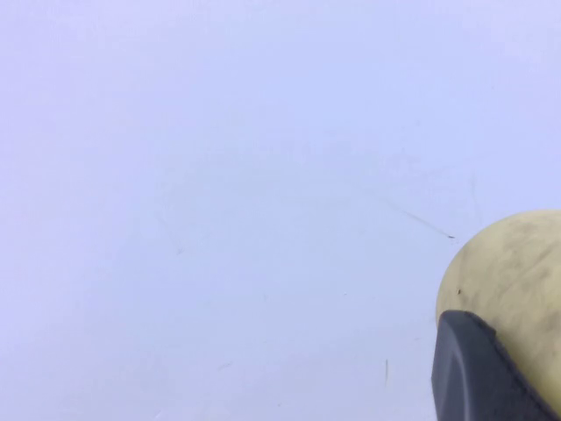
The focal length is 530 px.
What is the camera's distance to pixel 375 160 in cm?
53.1

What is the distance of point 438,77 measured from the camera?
543 mm

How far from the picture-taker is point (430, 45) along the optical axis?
53.7cm

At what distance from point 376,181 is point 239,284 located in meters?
0.171

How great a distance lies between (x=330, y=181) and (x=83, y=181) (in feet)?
0.756

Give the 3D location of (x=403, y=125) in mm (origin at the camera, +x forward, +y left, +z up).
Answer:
(538, -130, 93)

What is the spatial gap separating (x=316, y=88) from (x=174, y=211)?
0.181 metres

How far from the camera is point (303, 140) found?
1.690ft

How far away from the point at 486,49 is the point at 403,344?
0.316 metres

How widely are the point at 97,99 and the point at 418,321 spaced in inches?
15.07

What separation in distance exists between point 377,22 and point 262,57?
117mm

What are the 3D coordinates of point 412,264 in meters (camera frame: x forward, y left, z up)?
(0.546, -0.141, -0.048)

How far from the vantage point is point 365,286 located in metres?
0.527

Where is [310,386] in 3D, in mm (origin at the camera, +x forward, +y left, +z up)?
(510, -34, -161)

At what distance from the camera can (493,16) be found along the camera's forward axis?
0.538m

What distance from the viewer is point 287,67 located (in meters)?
0.510

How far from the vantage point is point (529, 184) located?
0.581 m

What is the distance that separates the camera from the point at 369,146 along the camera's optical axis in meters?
0.529
